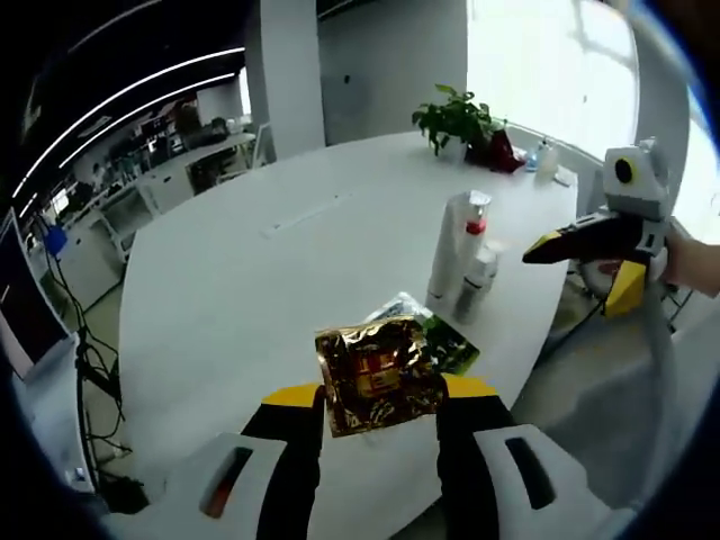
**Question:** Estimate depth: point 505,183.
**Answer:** 773 millimeters

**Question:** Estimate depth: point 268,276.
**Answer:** 429 millimeters

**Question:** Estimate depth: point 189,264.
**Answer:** 466 millimeters

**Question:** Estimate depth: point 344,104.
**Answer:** 2793 millimeters

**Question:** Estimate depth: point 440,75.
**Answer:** 1827 millimeters

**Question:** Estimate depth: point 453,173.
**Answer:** 811 millimeters

